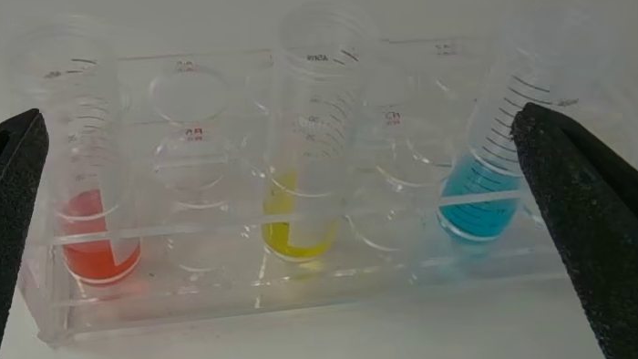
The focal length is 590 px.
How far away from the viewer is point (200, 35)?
345 millimetres

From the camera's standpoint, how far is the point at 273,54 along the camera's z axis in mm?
344

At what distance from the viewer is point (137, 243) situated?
222 millimetres

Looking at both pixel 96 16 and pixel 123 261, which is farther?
pixel 96 16

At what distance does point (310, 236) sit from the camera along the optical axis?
0.26 metres

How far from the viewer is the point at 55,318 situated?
0.22 metres

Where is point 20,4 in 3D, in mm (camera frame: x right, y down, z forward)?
(-185, -109, 338)

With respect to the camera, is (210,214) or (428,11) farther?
(428,11)

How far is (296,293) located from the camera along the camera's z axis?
10.03 inches

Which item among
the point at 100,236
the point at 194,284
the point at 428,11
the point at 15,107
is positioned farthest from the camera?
the point at 428,11

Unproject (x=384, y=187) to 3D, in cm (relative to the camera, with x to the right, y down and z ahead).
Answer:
(3.1, 0.3, 29.7)

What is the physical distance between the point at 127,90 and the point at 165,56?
1.37 inches

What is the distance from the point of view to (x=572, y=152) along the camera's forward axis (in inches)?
4.20

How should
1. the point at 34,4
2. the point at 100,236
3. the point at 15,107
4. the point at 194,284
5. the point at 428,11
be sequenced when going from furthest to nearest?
the point at 428,11, the point at 34,4, the point at 15,107, the point at 194,284, the point at 100,236

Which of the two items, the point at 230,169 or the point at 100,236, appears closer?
the point at 100,236

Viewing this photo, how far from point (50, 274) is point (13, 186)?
15.7 cm

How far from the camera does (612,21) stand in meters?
0.41

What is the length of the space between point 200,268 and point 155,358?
4.2cm

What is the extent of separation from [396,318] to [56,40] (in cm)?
24.1

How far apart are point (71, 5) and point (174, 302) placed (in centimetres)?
21.3

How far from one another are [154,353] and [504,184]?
0.498 feet

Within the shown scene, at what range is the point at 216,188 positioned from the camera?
279 millimetres

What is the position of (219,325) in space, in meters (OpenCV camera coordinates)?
(-0.041, 0.060, 0.241)
